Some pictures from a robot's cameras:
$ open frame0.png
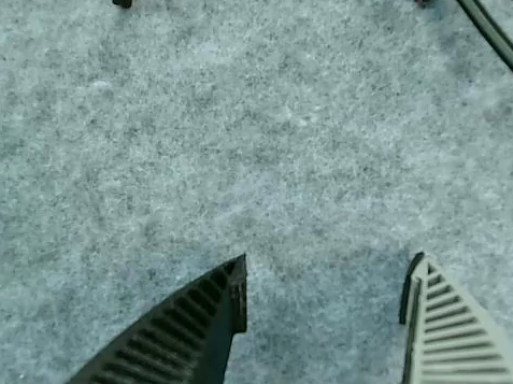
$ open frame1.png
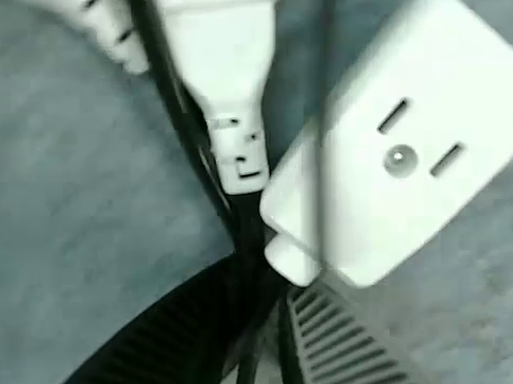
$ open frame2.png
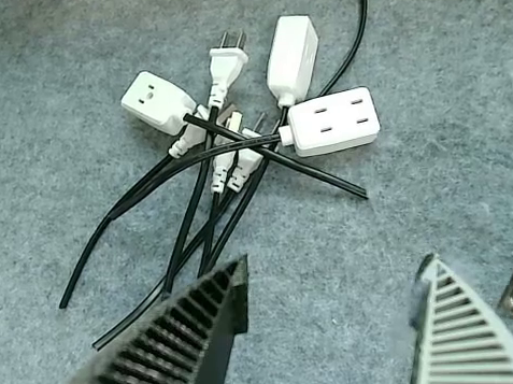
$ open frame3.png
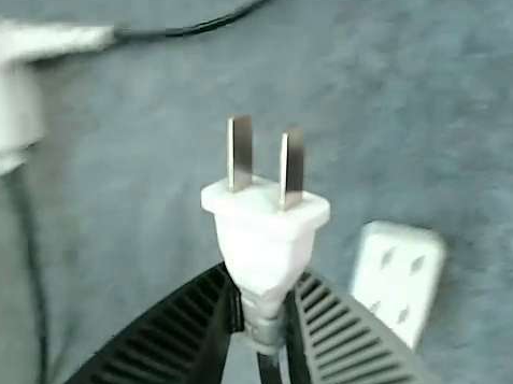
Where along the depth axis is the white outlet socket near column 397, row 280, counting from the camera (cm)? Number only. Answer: 18.9
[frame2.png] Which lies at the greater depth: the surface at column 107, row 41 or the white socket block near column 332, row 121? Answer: surface at column 107, row 41
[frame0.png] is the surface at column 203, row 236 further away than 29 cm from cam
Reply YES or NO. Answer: NO.
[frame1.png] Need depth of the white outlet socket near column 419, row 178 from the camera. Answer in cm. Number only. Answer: 9.5
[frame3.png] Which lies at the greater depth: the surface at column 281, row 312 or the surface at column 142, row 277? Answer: surface at column 142, row 277
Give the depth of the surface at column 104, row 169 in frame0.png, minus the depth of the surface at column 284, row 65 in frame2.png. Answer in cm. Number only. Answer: -15.1
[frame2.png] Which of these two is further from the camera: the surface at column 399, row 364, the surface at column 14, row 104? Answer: surface at column 14, row 104
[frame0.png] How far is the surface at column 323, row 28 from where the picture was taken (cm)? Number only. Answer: 13.2
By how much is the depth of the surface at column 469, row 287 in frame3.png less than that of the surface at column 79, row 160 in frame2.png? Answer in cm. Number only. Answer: 15.0
